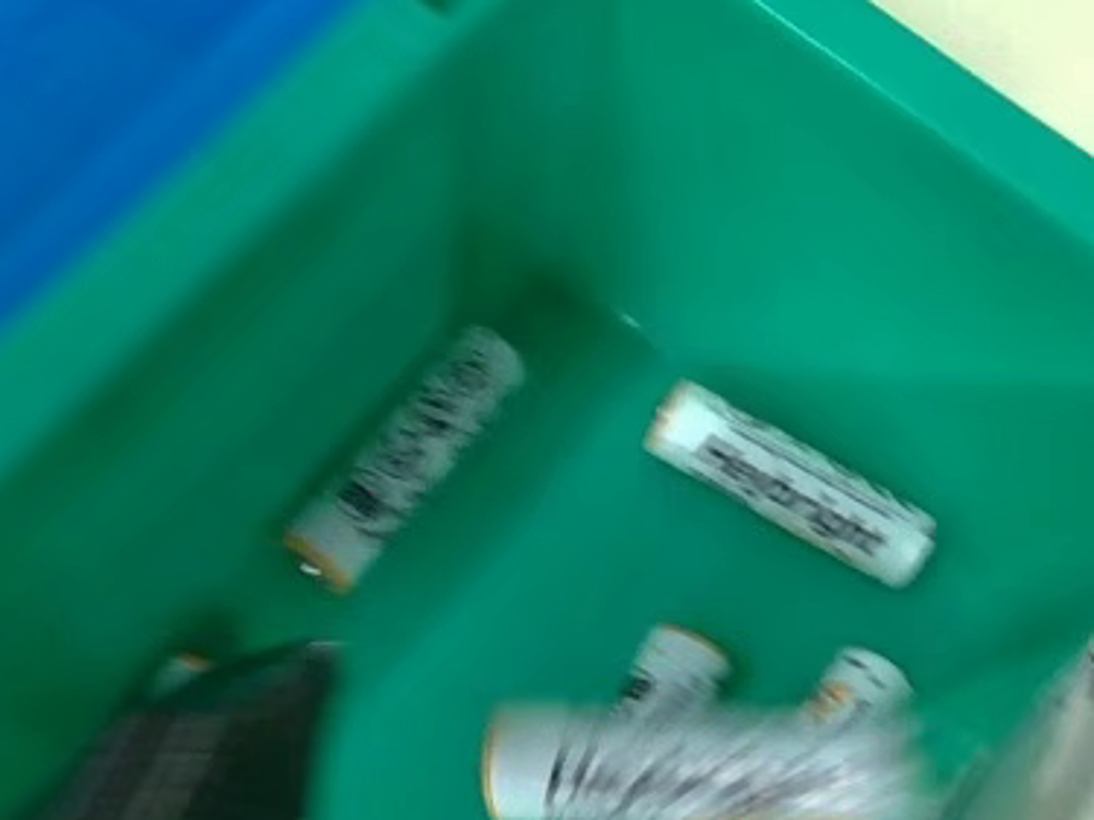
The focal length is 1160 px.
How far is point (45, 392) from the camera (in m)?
0.111
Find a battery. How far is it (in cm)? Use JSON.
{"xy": [806, 494], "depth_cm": 19.9}
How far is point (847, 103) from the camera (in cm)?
14.2
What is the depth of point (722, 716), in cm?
19.7
